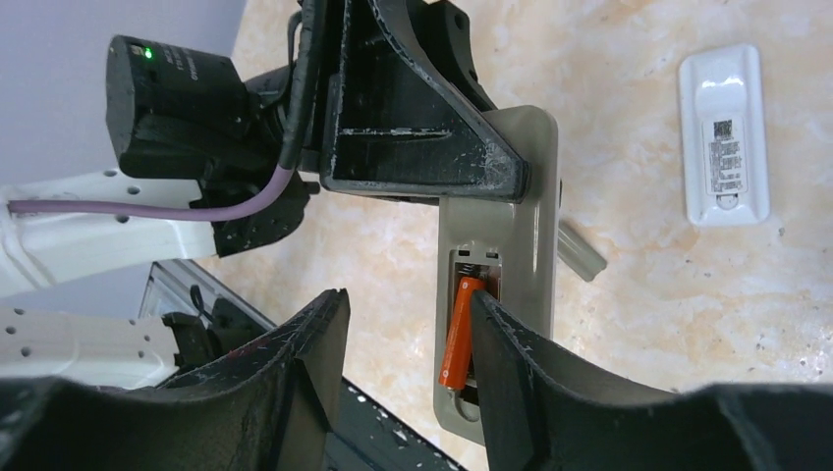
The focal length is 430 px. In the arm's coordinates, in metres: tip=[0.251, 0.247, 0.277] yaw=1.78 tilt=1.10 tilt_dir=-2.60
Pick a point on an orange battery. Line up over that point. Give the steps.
Orange battery: pixel (458, 342)
Going straight down, the gripper lands at: (441, 296)
Offset right in the image ≈ 0.010 m
Offset up in the image ≈ -0.017 m
Image right, in the arm's axes = (cos(yaw), sin(yaw)) = (cos(1.78), sin(1.78)) = (-0.208, 0.978)
Image up, in the arm's axes = (-sin(yaw), cos(yaw)) = (-0.978, -0.208)
Move = offset right × image right + offset up × image up = 0.010 × (-0.208, 0.978) + (-0.017) × (-0.978, -0.208) = (0.015, 0.013) m
Goal = tip + move = (0.251, 0.247) + (0.015, 0.013) = (0.266, 0.260) m
Length of the move = √(0.015² + 0.013²) = 0.01985 m
Already lined up (within 0.02 m)? 0.01985 < 0.02, so yes
